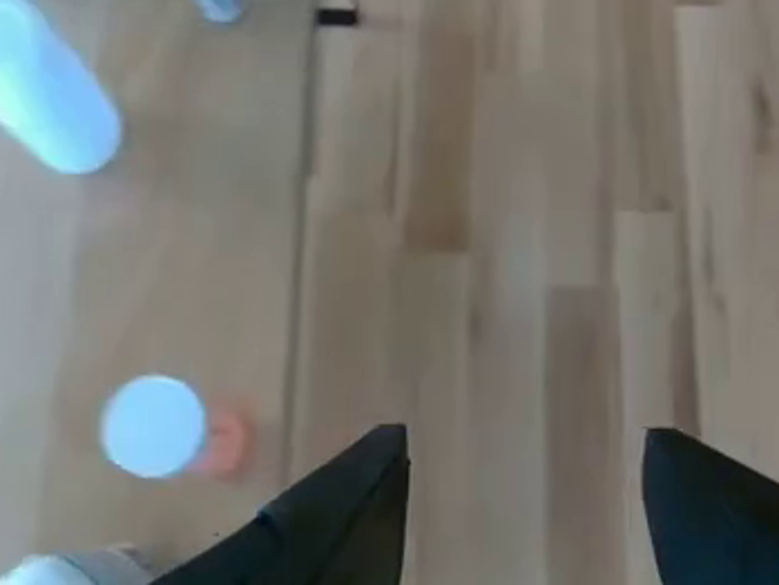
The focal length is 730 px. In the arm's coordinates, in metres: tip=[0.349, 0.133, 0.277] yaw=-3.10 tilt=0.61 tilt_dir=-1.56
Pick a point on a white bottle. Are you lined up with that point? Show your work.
White bottle: pixel (5, 54)
Going straight down, the gripper lands at: (482, 511)
Error right in the picture ≈ -0.150 m
Error up in the picture ≈ 0.127 m
Picture right, in the arm's axes = (cos(yaw), sin(yaw)) = (cos(-3.10), sin(-3.10)) = (-0.999, -0.042)
Picture up, in the arm's axes = (-sin(yaw), cos(yaw)) = (0.042, -0.999)
Move = error right · picture right + error up · picture up = -0.150 · (-0.999, -0.042) + 0.127 · (0.042, -0.999) = (0.155, -0.121) m
New position = tip + move = (0.349, 0.133) + (0.155, -0.121) = (0.504, 0.012) m
Distance to move = √(0.155² + (-0.121)²) = 0.197 m
Lined up (within 0.02 m)? 0.197 ≥ 0.02, so no
